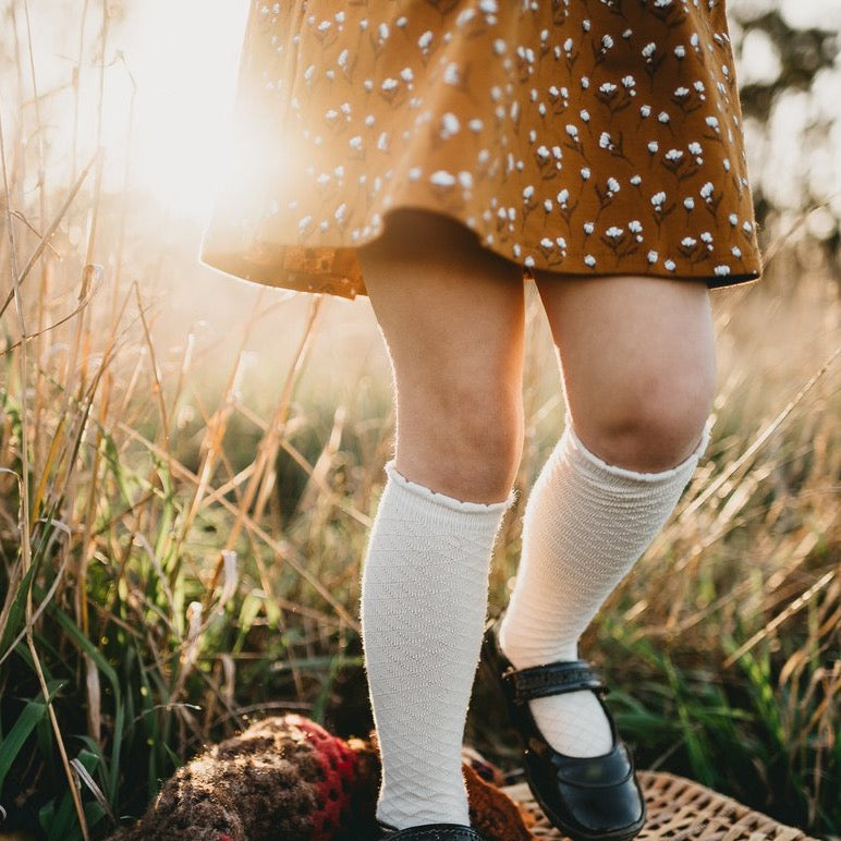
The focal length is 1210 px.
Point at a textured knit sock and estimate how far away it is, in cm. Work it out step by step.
Location: (423, 642)
Opposite edges: (416, 825), (429, 491)
Apparent size = sqrt((429 - 416)**2 + (825 - 491)**2) = 334 px
Physical size ~ 23.0 cm
Distance from the camera = focal length * physical size / apparent size = 1210 * 23.0 / 334 = 83.3 cm
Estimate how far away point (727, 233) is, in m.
0.794
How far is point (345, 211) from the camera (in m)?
0.756
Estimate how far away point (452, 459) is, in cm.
81.9
